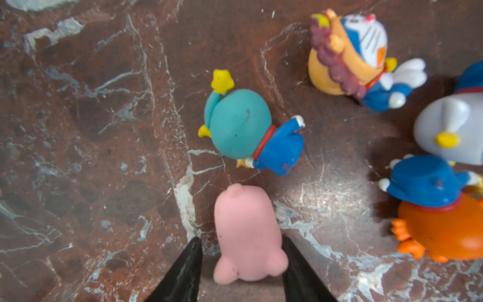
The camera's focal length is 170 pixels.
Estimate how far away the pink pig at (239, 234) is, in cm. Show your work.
Real size: about 3.0 cm
Opposite edges: (217, 234), (281, 234)
Size in pixels = 281 - 217 = 64 px
Depth = focal length * real size / size in pixels = 170 * 3.0 / 64 = 8.0 cm
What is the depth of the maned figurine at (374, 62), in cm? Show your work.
Real size: about 4.6 cm
Opposite edges: (309, 55), (424, 68)
Size in pixels = sqrt((424 - 309)^2 + (68 - 55)^2) = 116 px
Depth = focal length * real size / size in pixels = 170 * 4.6 / 116 = 6.7 cm
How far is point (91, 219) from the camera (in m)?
0.107
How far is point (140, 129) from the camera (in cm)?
9.8
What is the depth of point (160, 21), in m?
0.090
